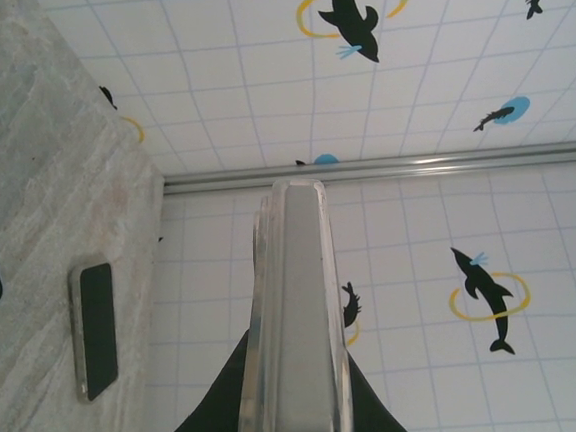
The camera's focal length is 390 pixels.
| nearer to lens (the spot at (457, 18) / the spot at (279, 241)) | the spot at (279, 241) |
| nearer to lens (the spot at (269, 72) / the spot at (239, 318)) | the spot at (269, 72) |
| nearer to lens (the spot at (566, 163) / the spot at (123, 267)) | the spot at (123, 267) |
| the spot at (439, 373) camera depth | 62.5 centimeters |
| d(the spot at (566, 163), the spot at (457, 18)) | 43.9 centimeters |
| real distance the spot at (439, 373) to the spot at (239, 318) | 33.9 centimeters |
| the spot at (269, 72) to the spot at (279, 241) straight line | 49.9 centimeters |
